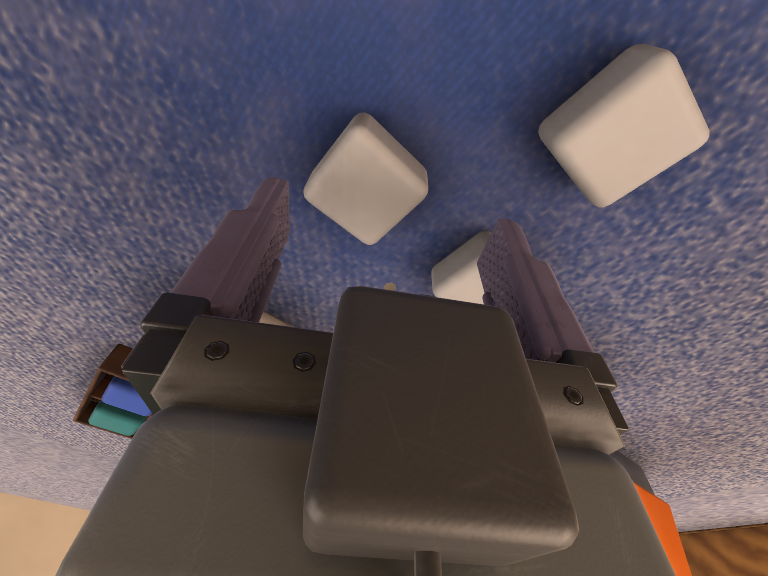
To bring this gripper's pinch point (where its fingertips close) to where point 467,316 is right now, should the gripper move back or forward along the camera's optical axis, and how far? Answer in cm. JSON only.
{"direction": "back", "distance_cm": 10.0}

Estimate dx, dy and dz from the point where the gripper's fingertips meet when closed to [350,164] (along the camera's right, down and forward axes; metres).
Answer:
(-0.019, -0.029, 0.000)

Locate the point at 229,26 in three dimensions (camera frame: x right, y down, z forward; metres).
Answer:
(-0.069, -0.117, 0.147)

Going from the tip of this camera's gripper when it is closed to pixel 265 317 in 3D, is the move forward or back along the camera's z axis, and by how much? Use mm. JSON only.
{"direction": "forward", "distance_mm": 113}

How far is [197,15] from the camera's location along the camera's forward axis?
145 mm

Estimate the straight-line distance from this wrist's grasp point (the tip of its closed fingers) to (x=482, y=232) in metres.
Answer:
0.08

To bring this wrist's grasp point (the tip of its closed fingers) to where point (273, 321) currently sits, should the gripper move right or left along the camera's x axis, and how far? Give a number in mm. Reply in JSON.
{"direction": "left", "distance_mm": 95}

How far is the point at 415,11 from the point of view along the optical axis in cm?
13.9

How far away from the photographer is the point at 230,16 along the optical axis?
14.4 cm

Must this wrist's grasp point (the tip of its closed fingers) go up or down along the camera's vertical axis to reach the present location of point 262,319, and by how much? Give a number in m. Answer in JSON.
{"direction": "down", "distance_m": 0.056}

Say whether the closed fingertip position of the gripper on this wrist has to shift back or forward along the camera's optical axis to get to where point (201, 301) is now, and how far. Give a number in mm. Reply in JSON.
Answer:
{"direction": "back", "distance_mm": 70}

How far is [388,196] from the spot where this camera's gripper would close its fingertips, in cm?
1.9

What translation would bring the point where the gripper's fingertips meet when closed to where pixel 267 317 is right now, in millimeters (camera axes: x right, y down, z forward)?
(-100, 54, 115)

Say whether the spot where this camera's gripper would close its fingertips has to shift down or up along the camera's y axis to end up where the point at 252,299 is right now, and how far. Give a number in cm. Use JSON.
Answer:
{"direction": "down", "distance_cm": 3.4}

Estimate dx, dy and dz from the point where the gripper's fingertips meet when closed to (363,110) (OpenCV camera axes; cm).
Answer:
(-1.4, -6.1, 1.1)

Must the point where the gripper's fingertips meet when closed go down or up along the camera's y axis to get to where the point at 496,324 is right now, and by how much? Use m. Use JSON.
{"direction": "down", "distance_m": 0.036}

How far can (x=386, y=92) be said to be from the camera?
0.527ft

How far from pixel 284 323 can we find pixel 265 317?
1.7 centimetres
